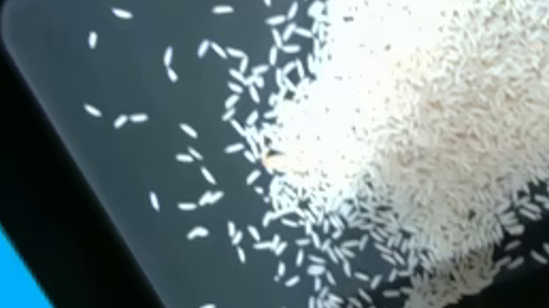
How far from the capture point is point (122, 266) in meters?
0.274

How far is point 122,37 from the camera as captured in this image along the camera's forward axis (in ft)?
0.844

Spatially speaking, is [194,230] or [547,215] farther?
[194,230]

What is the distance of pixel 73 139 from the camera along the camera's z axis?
27.0 centimetres

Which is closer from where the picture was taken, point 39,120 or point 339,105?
point 339,105

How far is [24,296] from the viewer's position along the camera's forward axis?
289 millimetres

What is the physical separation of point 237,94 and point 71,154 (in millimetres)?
66

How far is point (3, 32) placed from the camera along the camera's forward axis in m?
0.266

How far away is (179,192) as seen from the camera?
265 millimetres

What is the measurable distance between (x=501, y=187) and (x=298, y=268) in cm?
8.1

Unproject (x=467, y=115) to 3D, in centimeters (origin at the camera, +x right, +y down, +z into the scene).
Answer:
(6.6, -1.4, 23.2)

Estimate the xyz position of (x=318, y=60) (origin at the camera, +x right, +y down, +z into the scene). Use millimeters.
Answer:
(16, -32, 243)

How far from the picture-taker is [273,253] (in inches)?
10.34

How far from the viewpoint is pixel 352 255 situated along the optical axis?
0.256 metres

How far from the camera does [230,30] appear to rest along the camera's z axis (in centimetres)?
24.8

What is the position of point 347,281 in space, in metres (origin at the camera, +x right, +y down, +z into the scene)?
(0.028, 0.048, 0.259)

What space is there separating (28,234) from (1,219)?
1.0 cm

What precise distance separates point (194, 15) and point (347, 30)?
52 millimetres

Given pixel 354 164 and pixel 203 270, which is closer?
pixel 354 164

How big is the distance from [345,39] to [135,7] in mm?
72

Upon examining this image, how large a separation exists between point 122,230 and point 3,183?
0.046m
